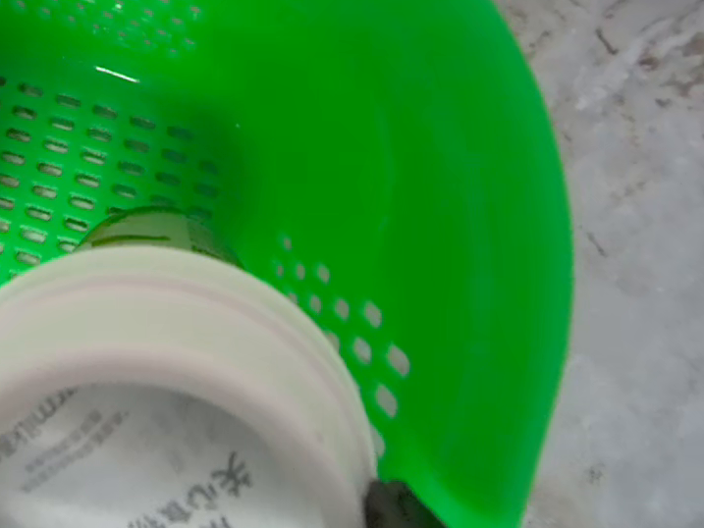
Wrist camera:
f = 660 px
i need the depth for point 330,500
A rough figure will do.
9 cm
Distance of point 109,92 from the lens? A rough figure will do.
18 cm
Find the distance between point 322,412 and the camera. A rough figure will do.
10 cm
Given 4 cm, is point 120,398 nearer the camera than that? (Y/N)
N
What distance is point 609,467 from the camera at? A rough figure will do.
24 cm
